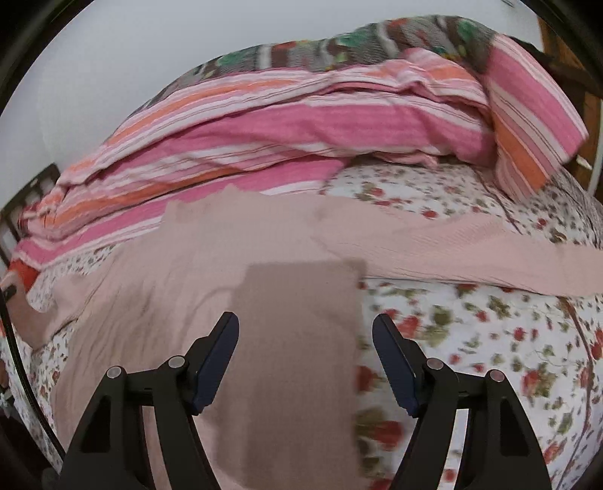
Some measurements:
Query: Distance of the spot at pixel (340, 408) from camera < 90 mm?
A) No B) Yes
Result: A) No
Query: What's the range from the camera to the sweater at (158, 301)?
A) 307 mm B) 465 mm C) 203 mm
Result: C) 203 mm
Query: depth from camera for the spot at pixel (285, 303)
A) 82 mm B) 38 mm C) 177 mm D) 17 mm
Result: C) 177 mm
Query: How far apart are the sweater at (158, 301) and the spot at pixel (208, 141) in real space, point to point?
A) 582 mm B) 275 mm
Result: B) 275 mm
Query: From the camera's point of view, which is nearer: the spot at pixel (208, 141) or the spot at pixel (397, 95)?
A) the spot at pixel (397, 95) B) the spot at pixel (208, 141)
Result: A) the spot at pixel (397, 95)
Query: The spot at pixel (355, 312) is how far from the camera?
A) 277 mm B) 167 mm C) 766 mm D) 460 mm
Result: B) 167 mm
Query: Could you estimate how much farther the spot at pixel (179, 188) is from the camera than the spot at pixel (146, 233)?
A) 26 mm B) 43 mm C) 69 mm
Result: C) 69 mm
